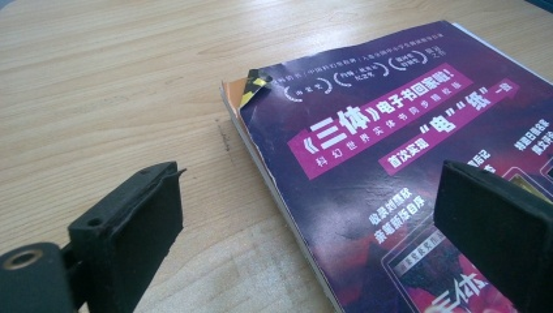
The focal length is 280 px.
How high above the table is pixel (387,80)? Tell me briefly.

Relative to the table, the height of pixel (387,80) is 31 mm.

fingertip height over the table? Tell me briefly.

The tool tip's height over the table is 46 mm.

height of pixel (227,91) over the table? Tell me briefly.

Pixel (227,91) is 33 mm above the table.

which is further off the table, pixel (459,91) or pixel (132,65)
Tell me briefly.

The one that's higher is pixel (459,91).

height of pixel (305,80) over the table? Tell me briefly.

Pixel (305,80) is 33 mm above the table.

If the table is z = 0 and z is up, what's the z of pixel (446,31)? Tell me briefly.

Pixel (446,31) is 32 mm above the table.

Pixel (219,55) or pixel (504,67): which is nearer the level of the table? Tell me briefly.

Of pixel (219,55) and pixel (504,67), pixel (219,55) is lower.

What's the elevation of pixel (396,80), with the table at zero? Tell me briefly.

Measured up from the table, pixel (396,80) is at 31 mm.

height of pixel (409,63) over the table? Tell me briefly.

Pixel (409,63) is 31 mm above the table.

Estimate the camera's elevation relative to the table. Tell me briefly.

The lens's height over the table is 143 mm.

